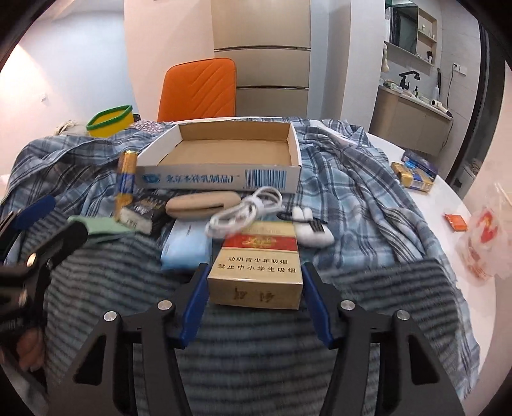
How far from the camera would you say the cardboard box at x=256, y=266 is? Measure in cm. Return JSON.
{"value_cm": 11.4}
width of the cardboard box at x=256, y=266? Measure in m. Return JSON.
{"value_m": 0.052}
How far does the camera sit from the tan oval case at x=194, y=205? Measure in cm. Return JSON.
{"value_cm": 19.6}
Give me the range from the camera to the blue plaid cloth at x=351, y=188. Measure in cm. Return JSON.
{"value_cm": 26.8}
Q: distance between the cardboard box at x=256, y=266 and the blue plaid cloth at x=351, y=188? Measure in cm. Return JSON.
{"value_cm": 22.1}
